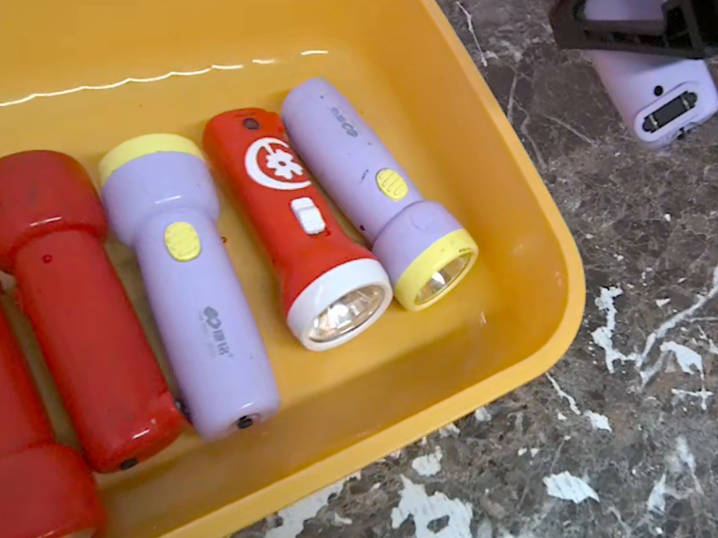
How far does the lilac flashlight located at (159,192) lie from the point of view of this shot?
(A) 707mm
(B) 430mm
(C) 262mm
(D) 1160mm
C
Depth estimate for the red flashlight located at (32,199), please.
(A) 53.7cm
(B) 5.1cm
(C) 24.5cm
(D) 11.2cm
C
